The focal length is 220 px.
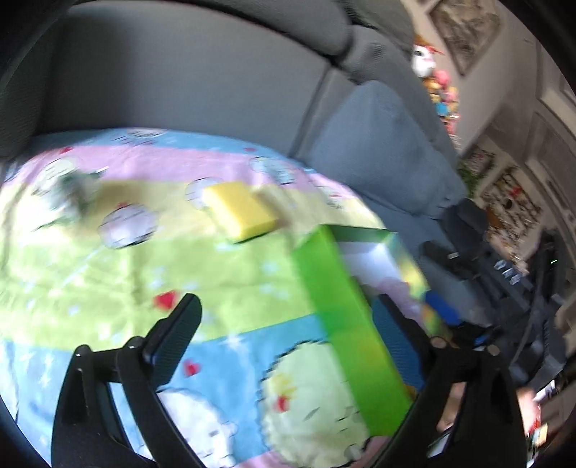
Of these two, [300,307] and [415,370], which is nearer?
[415,370]

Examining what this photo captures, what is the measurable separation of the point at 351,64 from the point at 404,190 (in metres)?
0.459

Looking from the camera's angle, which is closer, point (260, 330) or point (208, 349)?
point (208, 349)

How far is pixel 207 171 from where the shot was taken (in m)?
0.363

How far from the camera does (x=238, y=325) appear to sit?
0.211 meters

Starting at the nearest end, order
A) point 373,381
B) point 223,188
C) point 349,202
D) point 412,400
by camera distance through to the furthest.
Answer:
point 412,400
point 373,381
point 223,188
point 349,202

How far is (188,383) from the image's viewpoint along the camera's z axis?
0.487 ft

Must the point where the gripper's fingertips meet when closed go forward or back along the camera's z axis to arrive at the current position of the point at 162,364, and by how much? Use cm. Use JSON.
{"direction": "back", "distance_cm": 6.6}

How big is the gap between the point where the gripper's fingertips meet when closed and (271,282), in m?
0.138

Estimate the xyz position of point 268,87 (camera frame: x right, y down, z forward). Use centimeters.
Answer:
(-5.5, -38.3, 47.7)

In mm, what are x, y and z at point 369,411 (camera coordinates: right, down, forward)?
(91, 201, 181)

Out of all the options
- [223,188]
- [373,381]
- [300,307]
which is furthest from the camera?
[223,188]

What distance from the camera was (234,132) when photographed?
516mm

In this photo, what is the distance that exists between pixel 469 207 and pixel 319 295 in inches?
59.52

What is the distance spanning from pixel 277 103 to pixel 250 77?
0.362 ft

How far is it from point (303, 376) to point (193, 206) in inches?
10.25

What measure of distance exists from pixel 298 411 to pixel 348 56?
78.1cm

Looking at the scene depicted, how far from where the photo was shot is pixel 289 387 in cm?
18.7

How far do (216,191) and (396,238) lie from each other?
0.317m

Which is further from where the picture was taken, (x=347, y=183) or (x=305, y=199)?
(x=347, y=183)

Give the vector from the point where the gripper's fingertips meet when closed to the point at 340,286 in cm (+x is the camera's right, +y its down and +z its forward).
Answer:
(5.6, 2.0, 10.1)

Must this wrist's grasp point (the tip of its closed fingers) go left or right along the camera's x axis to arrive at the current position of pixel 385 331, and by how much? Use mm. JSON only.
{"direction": "right", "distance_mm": 46}

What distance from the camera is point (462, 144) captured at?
4.687ft

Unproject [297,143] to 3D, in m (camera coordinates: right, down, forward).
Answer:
(0.025, -0.282, 0.633)

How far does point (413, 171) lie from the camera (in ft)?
2.172

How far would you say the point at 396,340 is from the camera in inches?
3.14

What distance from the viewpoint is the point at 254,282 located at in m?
0.254
